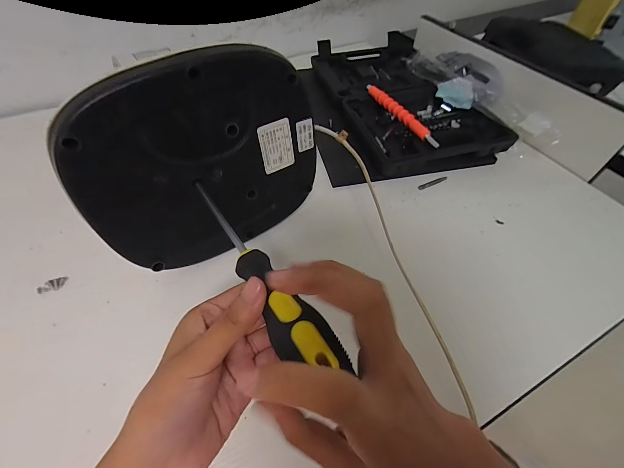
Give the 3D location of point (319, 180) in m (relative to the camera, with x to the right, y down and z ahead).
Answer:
(0.011, -0.075, 0.424)

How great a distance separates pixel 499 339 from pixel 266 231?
0.301 meters

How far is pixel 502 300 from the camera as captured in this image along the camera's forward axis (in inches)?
13.98

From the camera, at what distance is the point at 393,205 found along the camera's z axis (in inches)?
15.62

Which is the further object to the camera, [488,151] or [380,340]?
[488,151]

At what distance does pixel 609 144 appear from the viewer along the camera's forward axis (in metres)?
0.389

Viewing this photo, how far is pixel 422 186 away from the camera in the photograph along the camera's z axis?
417 mm

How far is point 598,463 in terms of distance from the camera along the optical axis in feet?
3.444

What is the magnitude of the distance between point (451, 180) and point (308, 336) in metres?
0.359

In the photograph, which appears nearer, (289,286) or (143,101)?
(289,286)

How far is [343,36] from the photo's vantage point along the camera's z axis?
685mm

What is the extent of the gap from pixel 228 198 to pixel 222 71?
0.365ft

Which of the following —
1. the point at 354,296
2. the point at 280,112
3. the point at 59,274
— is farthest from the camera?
the point at 59,274

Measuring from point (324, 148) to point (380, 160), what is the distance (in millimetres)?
98

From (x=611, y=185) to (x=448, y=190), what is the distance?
29.5 cm

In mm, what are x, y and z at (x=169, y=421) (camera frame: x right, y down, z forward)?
(-71, 94, 153)

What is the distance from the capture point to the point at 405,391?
15.0 centimetres

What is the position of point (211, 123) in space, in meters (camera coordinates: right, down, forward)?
(-0.085, -0.094, 0.258)

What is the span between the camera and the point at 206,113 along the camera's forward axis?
25.2 cm

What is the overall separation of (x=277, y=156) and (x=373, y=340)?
0.724ft

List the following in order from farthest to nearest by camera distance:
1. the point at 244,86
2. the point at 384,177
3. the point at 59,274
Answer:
the point at 384,177
the point at 59,274
the point at 244,86

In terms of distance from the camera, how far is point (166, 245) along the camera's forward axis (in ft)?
0.967

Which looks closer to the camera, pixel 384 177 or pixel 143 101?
pixel 143 101
